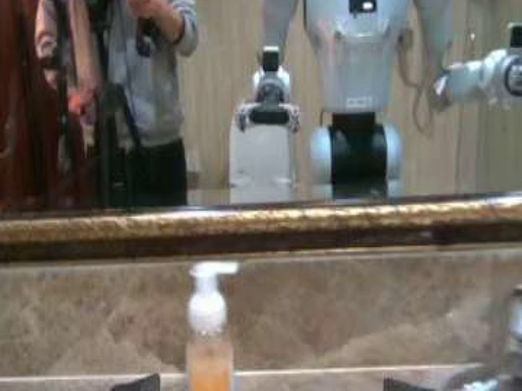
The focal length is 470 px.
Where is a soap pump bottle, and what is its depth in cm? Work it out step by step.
Location: (208, 358)
Edge pixels: (186, 351), (231, 351)
Apparent size = 231 - 186 = 45 px
Real size ≈ 4.2 cm
Depth = focal length * real size / apparent size = 470 * 4.2 / 45 = 43.9 cm
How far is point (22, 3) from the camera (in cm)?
151.8
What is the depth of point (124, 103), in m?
1.264
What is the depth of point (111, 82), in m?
1.259
